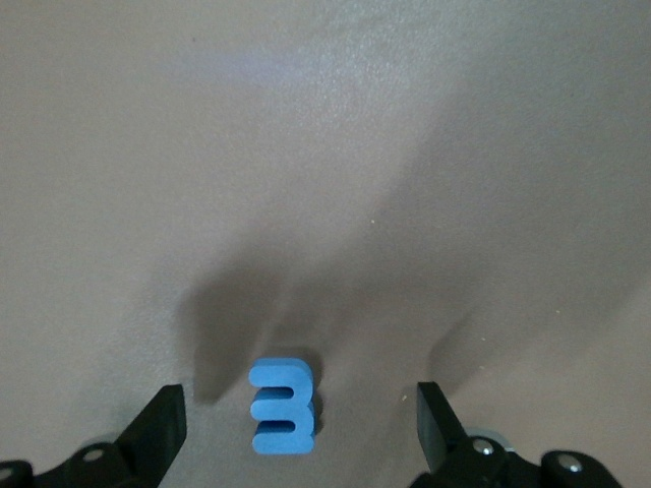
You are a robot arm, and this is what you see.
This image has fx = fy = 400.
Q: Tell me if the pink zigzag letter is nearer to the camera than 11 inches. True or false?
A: not visible
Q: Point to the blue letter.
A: (283, 404)
